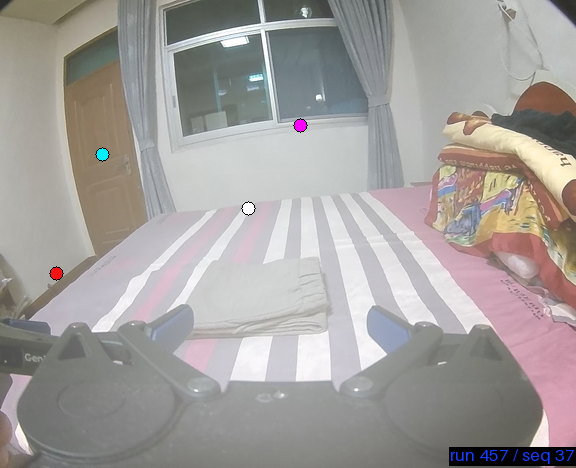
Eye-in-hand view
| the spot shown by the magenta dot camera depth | 2.0 m |
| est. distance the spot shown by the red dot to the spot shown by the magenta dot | 2.6 m |
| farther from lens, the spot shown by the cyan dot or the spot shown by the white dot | The spot shown by the cyan dot |
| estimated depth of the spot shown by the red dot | 1.9 m |
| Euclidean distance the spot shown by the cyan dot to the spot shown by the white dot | 1.8 m |
